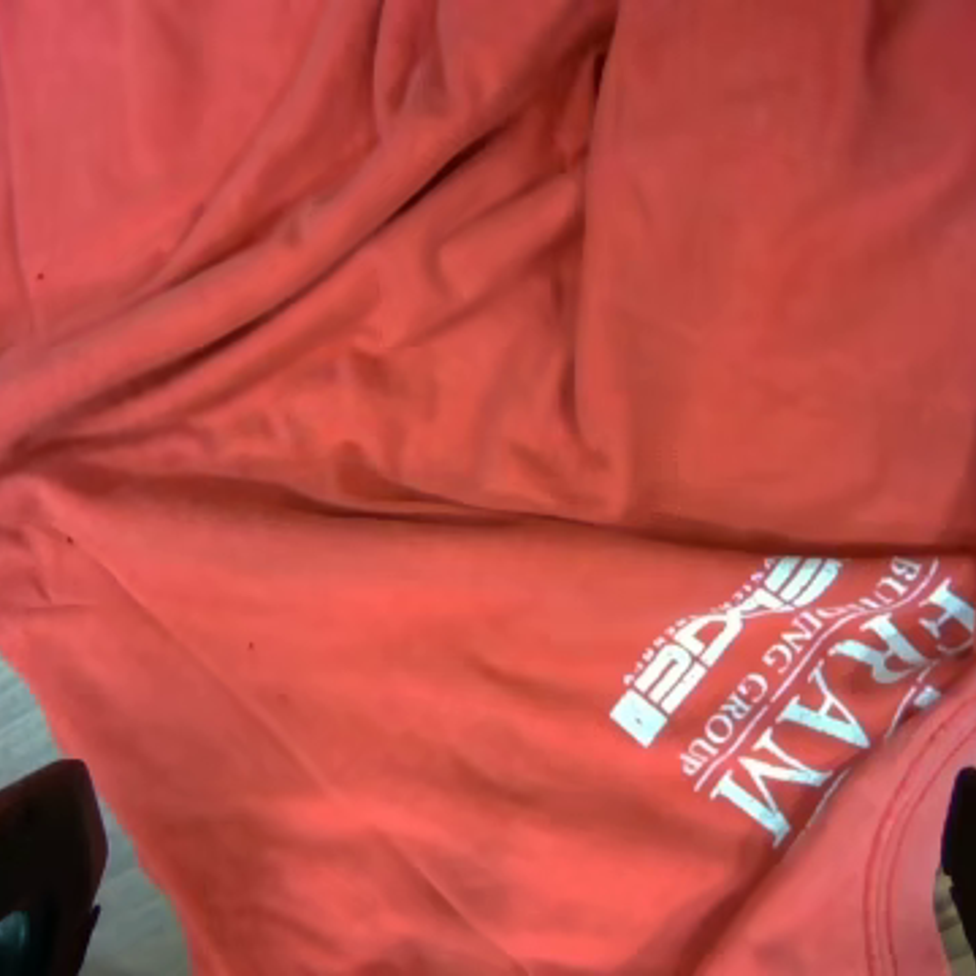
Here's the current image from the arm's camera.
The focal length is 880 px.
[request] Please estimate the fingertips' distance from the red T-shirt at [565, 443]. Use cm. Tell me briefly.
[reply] Looks like 17.9 cm.
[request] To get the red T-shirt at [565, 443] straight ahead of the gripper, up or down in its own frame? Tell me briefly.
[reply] The gripper should go down.
